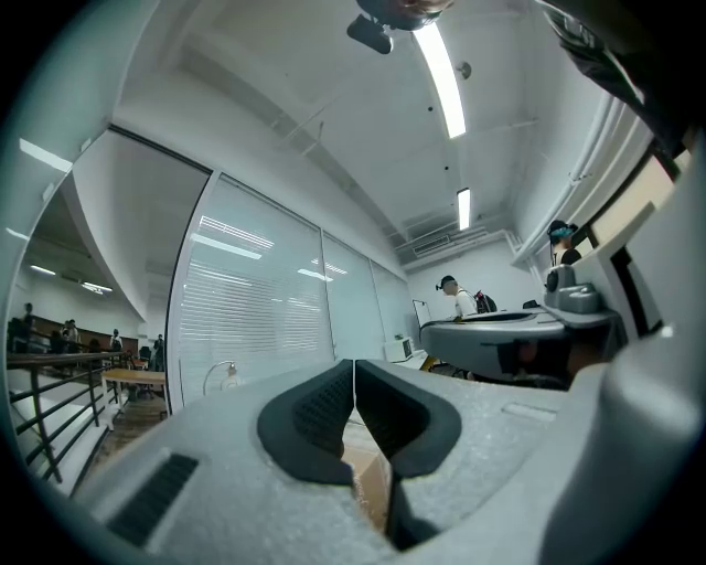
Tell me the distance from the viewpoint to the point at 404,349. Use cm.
201.1 cm

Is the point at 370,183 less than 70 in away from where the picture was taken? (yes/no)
no

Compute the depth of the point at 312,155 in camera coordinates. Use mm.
1926 mm

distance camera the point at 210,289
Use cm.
70.8 cm

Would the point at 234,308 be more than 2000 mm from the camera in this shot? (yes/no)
no

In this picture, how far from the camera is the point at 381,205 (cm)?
288.5 cm

